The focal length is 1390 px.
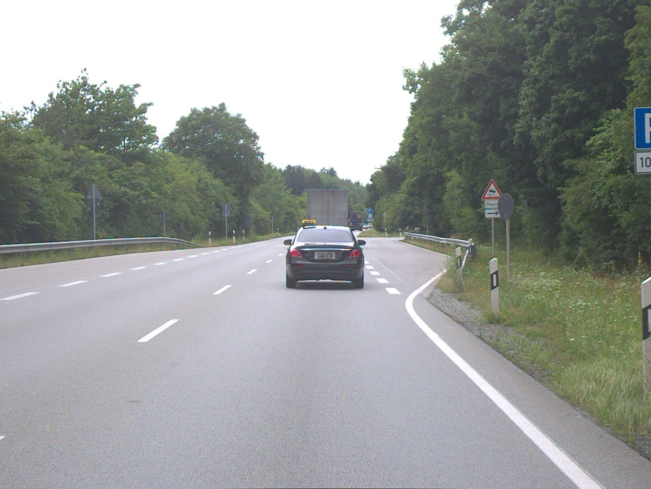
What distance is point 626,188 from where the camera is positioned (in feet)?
118

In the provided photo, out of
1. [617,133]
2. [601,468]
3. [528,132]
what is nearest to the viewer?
[601,468]

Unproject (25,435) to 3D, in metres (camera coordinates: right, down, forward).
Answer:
(-2.15, 1.36, 10.02)

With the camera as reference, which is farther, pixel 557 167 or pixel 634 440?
pixel 557 167

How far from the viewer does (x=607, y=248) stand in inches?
1618

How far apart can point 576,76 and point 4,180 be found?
68.5 ft

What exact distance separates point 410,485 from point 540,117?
41539mm

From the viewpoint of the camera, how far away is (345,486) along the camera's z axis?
8058 mm

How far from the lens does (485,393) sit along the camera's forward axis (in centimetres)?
1253

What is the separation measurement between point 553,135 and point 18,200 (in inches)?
983

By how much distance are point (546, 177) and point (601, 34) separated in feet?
42.5

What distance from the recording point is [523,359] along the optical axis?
15.6 m

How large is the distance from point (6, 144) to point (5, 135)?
56 cm

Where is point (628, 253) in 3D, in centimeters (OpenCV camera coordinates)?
(876, 26, 4036)

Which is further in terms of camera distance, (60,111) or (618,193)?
(60,111)

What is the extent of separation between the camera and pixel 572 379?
13.2 metres

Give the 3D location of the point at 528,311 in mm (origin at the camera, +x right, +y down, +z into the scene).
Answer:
(3255, 1058, 22343)

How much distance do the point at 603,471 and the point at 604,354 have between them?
689cm

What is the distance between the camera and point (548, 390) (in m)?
12.8

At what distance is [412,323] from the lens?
2115 cm

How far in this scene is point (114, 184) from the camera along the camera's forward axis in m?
76.6

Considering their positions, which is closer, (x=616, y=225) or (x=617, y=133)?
(x=617, y=133)

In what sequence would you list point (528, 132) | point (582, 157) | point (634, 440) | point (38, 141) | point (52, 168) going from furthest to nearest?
point (38, 141)
point (52, 168)
point (528, 132)
point (582, 157)
point (634, 440)
